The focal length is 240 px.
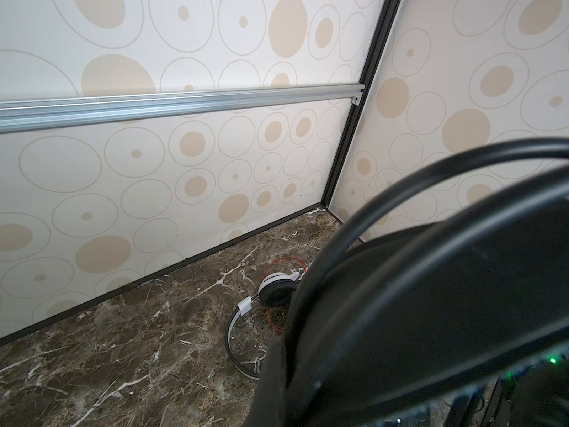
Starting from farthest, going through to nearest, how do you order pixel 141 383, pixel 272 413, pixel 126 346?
1. pixel 126 346
2. pixel 141 383
3. pixel 272 413

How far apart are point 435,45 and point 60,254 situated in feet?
3.19

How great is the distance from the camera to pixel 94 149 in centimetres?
43.8

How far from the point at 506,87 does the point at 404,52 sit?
0.866 feet

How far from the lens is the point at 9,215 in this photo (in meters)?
0.42

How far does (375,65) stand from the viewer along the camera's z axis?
706 millimetres

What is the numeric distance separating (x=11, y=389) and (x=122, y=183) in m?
0.40

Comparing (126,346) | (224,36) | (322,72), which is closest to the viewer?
(224,36)

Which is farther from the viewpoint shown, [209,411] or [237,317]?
[237,317]

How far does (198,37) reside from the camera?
0.43 m

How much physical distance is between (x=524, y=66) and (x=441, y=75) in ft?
0.53

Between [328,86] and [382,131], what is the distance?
23.8 cm

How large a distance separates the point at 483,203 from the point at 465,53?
28.16 inches

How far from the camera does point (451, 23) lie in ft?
1.83

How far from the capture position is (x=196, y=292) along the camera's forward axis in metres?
0.64

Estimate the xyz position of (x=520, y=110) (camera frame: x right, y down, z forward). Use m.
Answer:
(0.517, -0.210, 0.505)

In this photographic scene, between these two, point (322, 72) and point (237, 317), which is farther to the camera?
point (322, 72)

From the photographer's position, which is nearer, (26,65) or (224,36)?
(26,65)

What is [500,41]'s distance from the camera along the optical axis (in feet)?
1.64

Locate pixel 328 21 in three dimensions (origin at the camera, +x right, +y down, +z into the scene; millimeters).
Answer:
(106, -425, 563)

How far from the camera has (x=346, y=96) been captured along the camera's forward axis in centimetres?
72.7

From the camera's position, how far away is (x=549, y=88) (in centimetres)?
46.4

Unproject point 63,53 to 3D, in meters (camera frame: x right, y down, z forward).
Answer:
(-0.310, -0.210, 0.345)
